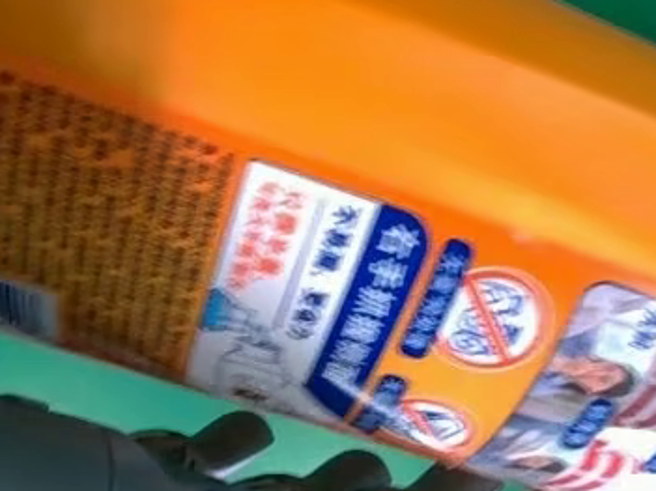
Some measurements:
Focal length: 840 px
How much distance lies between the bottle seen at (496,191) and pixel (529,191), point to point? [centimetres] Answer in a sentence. As the crow flies, the bottle seen at (496,191) to pixel (529,191) is 0.5 centimeters.
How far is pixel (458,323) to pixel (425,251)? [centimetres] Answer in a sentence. The vector from pixel (458,323) to pixel (425,251) has a length of 1.2 centimeters.
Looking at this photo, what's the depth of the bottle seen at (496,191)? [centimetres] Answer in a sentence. The range from the camera to the bottle seen at (496,191) is 11.6 centimeters.
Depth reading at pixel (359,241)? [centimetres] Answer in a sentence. The picture puts pixel (359,241) at a depth of 11.7 centimeters.
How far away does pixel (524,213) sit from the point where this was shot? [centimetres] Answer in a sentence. Pixel (524,213) is at a depth of 11.6 centimeters.
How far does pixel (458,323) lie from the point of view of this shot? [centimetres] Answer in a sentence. In camera coordinates, pixel (458,323) has a depth of 12.0 centimeters.
